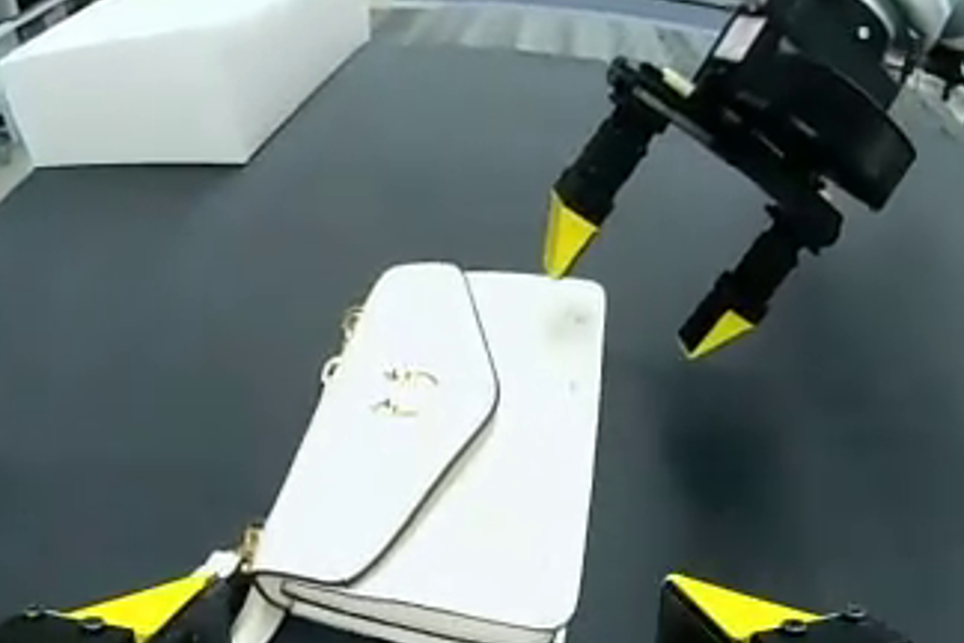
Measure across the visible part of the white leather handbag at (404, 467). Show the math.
Actual size ≈ 13.0 cm
Edges: (297, 455), (590, 489)
Size in the image = sqrt((590 - 297)^2 + (489 - 455)^2) = 295 px
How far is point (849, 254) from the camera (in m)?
0.47
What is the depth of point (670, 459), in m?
0.34
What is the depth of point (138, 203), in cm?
53.5
